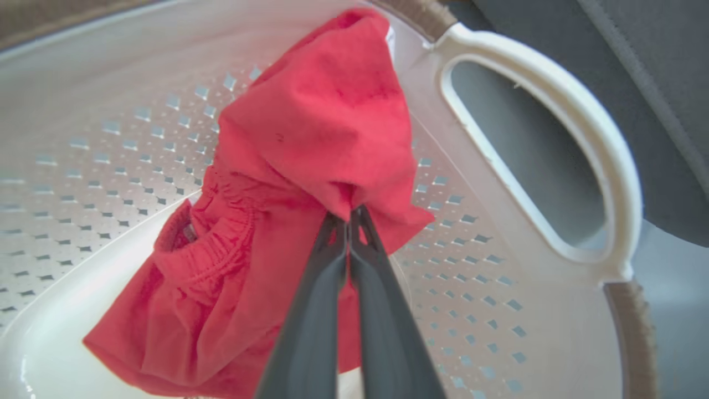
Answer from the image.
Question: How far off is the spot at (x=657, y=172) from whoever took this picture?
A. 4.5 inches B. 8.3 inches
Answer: B

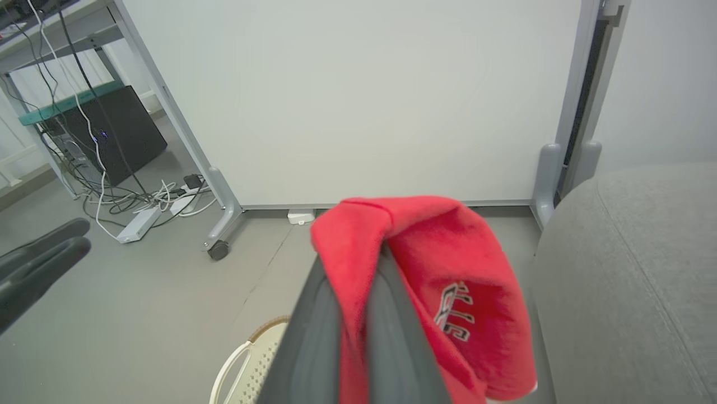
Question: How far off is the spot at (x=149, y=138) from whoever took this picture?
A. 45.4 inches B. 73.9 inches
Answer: B

